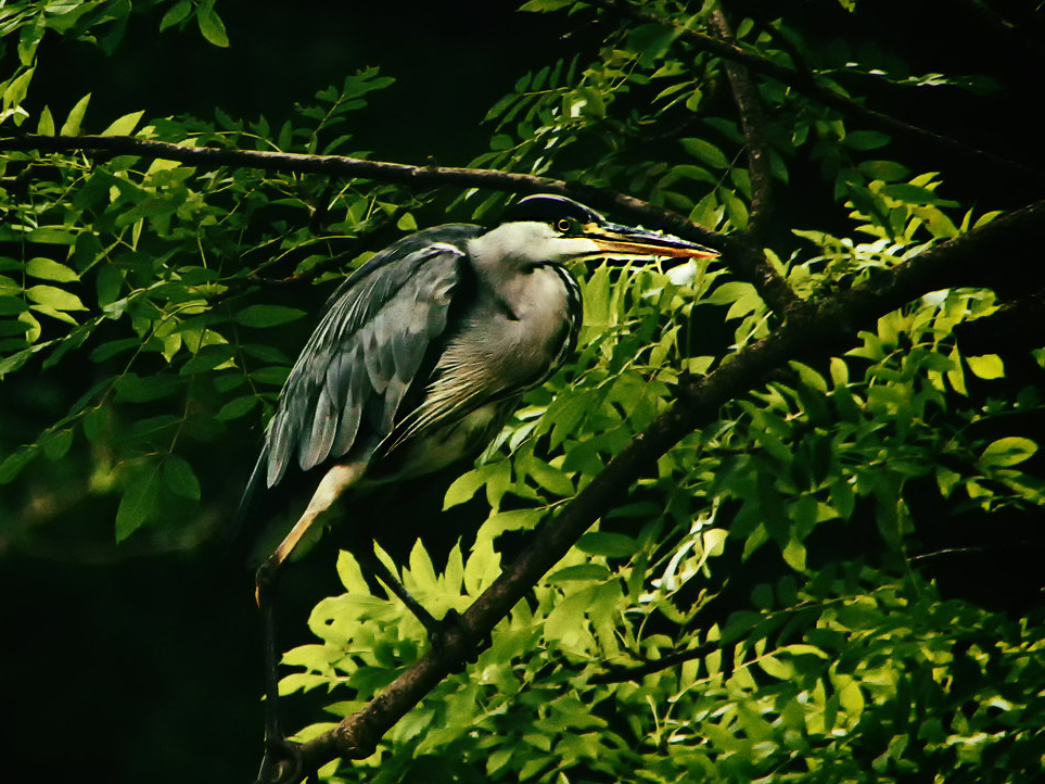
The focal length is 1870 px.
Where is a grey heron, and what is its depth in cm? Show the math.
Position in the image: (433, 359)
Edges: (257, 602), (585, 206)
Size in pixels = √((585 − 257)² + (602 − 206)²) = 514 px
Physical size ≈ 47.0 cm
Depth = focal length × physical size / size in pixels = 1870 × 47.0 / 514 = 171.0 cm
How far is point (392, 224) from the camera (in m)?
1.832
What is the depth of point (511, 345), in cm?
166.5
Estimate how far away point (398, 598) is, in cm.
170.0
